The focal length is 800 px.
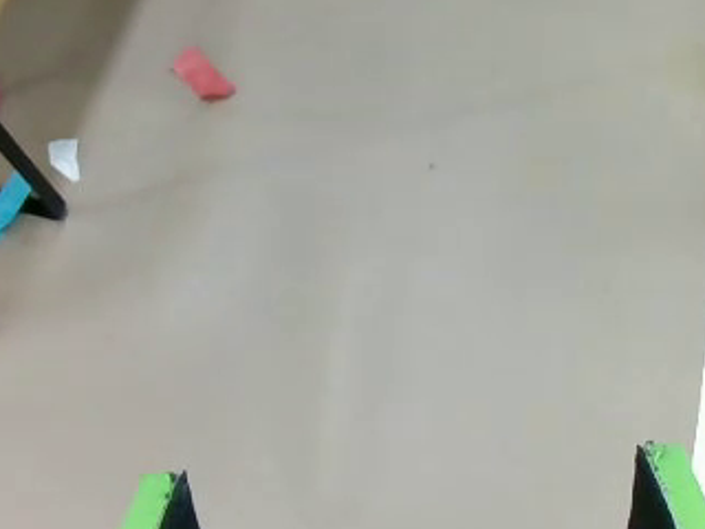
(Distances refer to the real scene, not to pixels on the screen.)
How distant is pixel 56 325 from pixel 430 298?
21.9cm

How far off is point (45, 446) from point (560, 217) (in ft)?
1.081

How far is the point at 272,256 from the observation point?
46.2cm

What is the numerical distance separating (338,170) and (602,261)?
167 mm

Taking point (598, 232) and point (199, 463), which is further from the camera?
point (598, 232)

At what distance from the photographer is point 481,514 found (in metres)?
0.412

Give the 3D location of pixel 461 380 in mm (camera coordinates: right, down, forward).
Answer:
(60, 64, 437)

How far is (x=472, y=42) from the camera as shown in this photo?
0.508m

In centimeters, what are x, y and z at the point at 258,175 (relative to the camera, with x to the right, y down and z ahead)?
(-5.7, -5.4, 47.9)

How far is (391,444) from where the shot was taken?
1.396 ft

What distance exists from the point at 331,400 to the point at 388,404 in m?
0.031

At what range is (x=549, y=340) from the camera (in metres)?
0.443

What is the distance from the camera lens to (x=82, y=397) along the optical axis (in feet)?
1.429

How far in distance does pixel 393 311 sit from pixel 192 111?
0.593 feet

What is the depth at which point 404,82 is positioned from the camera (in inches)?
19.63

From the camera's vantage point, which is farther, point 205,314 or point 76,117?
point 76,117

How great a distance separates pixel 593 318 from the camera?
0.447 metres

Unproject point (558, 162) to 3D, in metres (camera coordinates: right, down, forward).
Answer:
(0.127, -0.063, 0.479)

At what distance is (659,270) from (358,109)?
21.0 cm

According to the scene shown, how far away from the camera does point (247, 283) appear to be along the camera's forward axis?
0.457 metres

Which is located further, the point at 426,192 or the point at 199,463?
the point at 426,192
